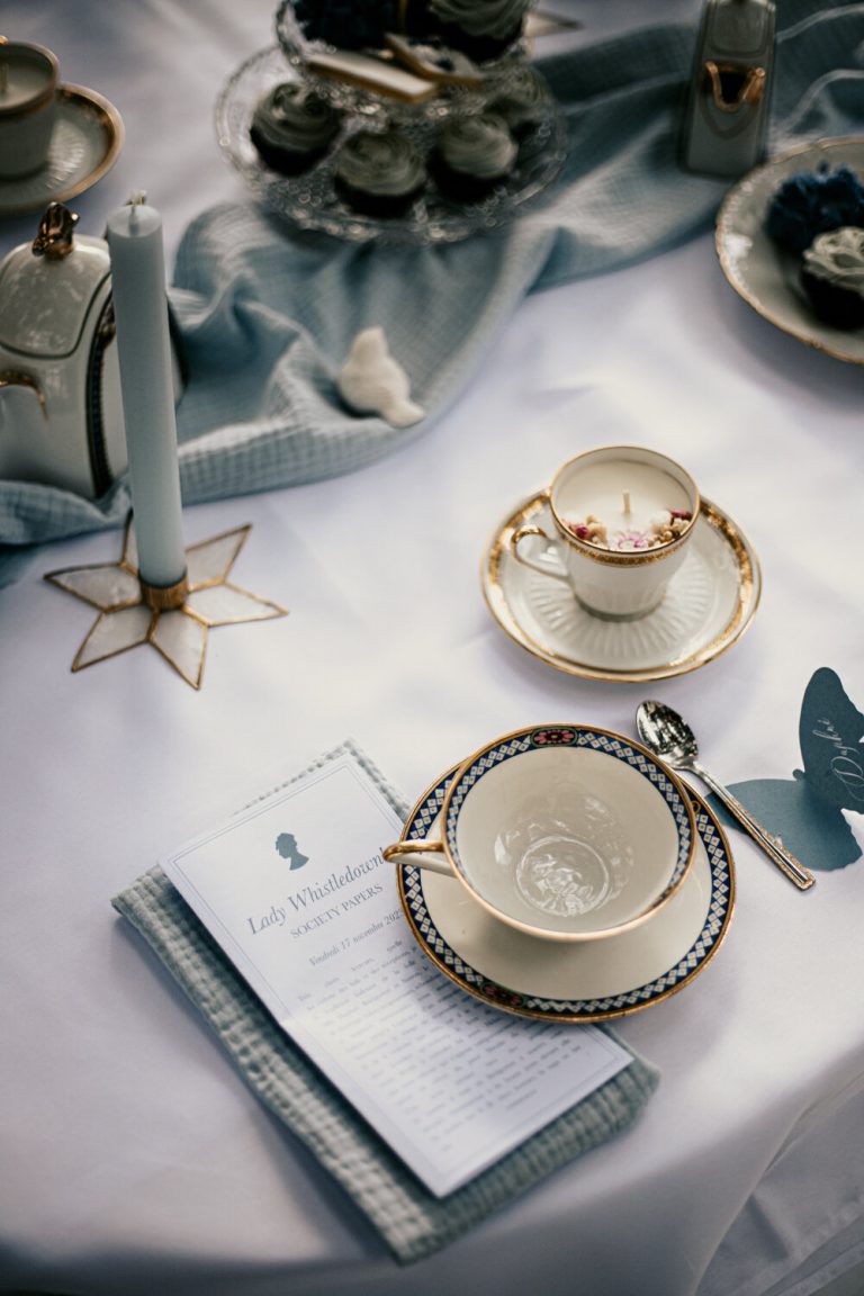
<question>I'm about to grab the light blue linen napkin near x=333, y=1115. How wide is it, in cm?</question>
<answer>15.0 cm</answer>
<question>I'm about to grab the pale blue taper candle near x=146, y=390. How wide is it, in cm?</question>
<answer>2.2 cm</answer>
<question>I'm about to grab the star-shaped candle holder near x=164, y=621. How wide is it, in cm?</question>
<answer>12.5 cm</answer>
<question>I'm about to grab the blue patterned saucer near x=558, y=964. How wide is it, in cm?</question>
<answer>13.4 cm</answer>
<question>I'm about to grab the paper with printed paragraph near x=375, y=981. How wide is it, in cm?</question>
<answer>9.7 cm</answer>
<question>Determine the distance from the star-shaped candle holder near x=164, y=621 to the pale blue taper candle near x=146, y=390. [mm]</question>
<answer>161 mm</answer>
